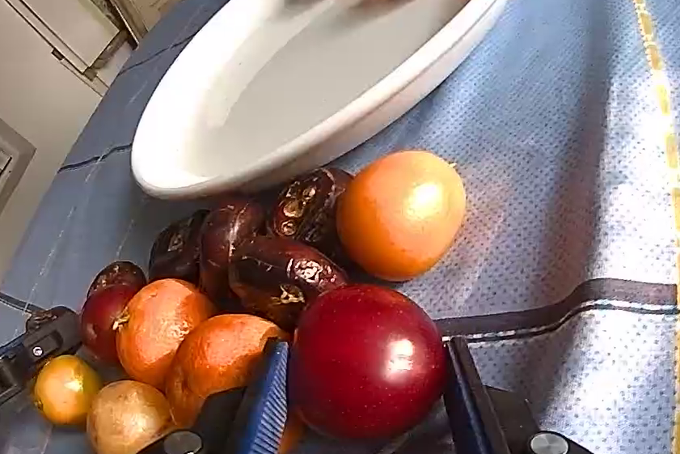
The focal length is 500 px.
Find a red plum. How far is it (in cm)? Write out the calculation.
Pixel: (369, 362)
Endpoints: (290, 357), (445, 367)
Span in the image = sqrt((445 - 290)^2 + (367 - 357)^2) = 155 px
Real span ≈ 3.6 cm
Depth = focal length * real span / span in the image = 500 * 3.6 / 155 = 11.6 cm
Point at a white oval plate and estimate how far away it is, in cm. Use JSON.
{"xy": [283, 78], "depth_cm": 28.1}
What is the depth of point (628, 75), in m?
0.148
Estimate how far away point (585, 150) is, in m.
0.146
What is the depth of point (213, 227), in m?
0.178
